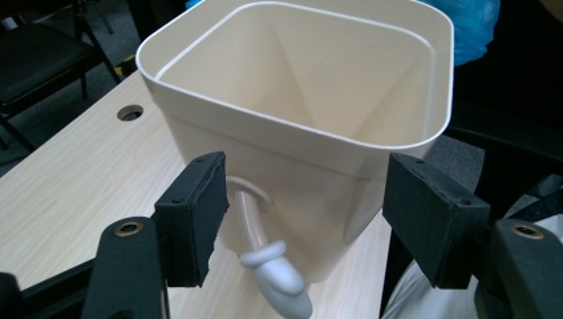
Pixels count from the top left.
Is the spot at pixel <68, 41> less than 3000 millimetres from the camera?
Yes.
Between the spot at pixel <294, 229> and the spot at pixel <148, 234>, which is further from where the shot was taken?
The spot at pixel <294, 229>.
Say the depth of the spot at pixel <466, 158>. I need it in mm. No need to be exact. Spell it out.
One thousand three hundred twenty-six millimetres.
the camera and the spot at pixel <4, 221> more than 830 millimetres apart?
No.
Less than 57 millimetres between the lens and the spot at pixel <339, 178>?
No.
